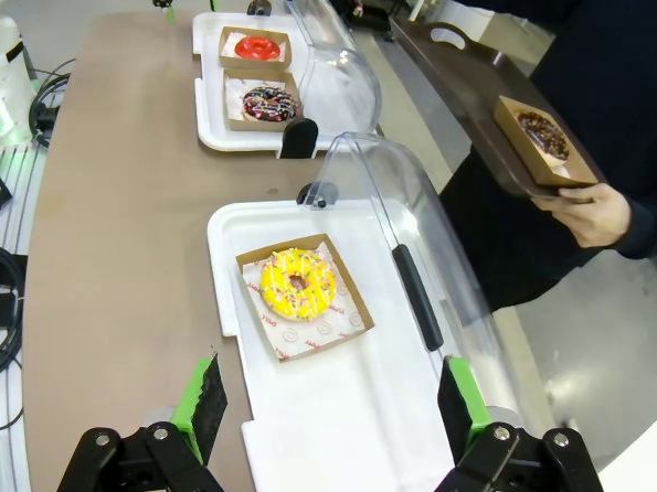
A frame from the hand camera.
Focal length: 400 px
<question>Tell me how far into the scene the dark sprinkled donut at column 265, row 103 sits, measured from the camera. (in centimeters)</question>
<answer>about 62.8 centimeters</answer>
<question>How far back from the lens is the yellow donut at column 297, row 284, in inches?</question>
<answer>about 18.9 inches</answer>
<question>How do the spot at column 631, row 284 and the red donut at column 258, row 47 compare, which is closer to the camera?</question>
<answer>the red donut at column 258, row 47</answer>
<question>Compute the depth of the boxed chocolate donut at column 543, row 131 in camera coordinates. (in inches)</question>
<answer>about 16.8 inches</answer>
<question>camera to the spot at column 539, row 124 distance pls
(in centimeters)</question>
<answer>about 43.2 centimeters</answer>
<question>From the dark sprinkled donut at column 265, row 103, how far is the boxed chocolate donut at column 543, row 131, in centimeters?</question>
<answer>about 42.8 centimeters</answer>
